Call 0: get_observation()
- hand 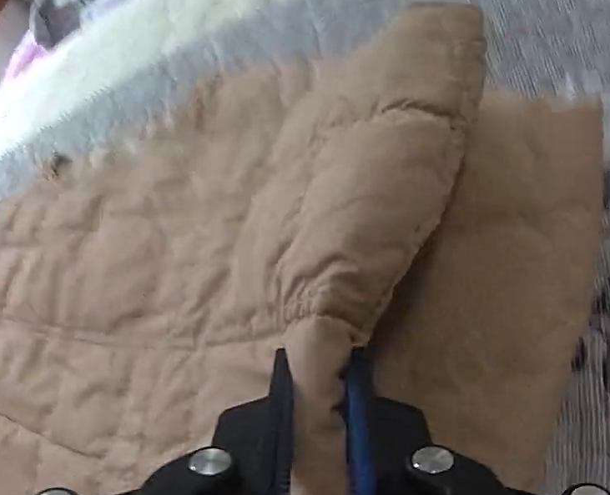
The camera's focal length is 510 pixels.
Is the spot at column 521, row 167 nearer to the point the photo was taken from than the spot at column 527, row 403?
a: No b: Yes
a
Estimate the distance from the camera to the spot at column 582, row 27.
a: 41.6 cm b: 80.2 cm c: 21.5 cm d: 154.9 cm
c
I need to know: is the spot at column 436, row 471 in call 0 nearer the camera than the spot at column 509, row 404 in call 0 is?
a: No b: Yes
b
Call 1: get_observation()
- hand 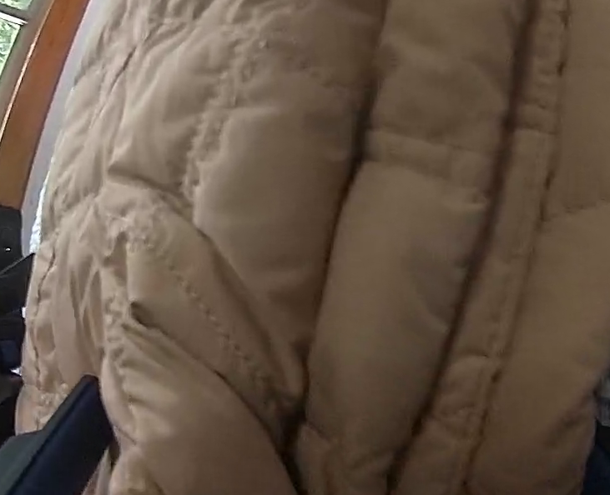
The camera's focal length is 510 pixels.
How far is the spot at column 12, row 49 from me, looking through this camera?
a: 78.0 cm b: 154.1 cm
b
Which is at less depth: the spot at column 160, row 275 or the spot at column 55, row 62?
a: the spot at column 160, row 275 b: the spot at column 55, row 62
a
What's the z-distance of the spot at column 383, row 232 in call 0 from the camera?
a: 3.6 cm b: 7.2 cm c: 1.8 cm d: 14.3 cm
d
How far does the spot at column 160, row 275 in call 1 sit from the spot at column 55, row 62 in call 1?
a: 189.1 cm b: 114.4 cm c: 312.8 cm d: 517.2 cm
a
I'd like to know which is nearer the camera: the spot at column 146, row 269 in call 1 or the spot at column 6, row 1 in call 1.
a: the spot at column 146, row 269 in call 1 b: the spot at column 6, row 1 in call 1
a
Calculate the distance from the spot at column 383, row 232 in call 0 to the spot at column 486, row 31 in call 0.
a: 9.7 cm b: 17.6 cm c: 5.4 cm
b
